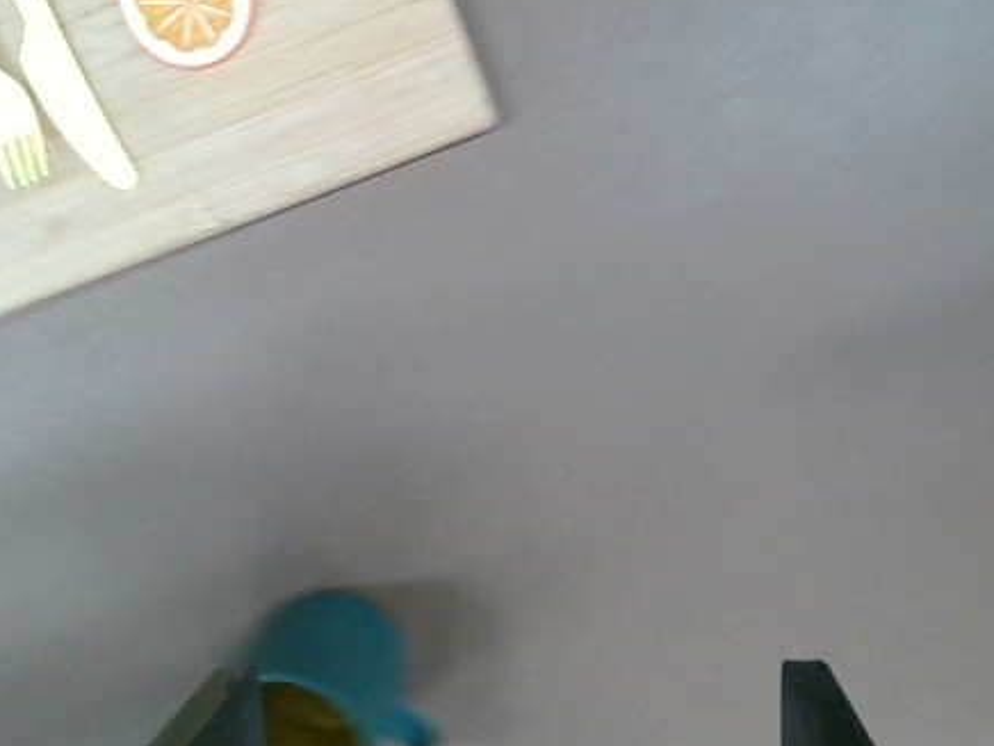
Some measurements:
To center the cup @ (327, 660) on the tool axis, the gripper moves 0.096 m left and 0.092 m down.
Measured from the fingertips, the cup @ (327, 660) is 0.240 m away.
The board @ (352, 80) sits 0.317 m from the gripper's fingertips.
